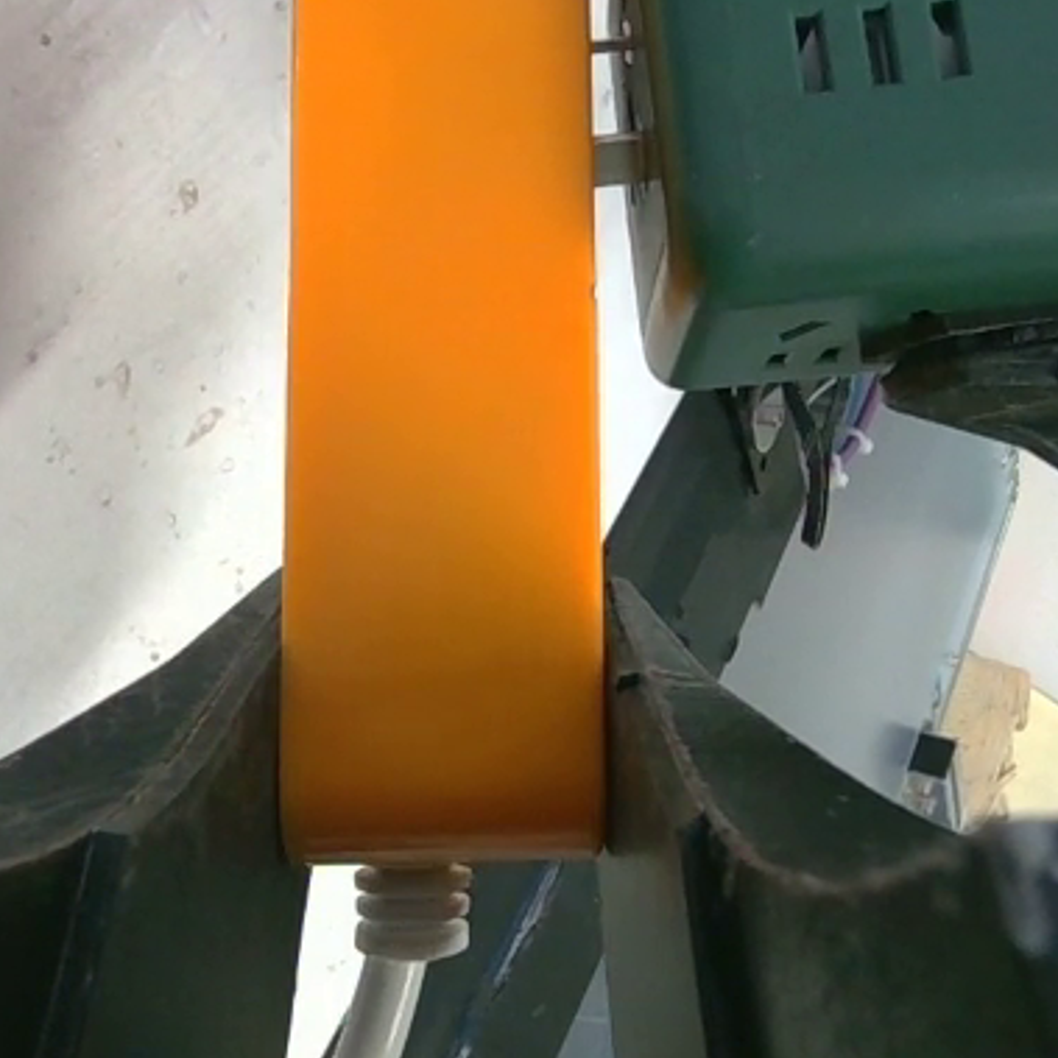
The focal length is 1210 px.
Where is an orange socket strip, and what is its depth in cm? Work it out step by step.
Pixel: (442, 542)
Edges: (291, 318), (593, 318)
Size in pixels = 593 - 291 = 302 px
Physical size ~ 2.9 cm
Distance = focal length * physical size / size in pixels = 1210 * 2.9 / 302 = 11.6 cm
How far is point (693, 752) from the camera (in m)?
0.09
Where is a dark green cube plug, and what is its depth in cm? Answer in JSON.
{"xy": [944, 65], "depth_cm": 11.2}
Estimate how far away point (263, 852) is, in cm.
10.6
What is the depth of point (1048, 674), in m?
2.74
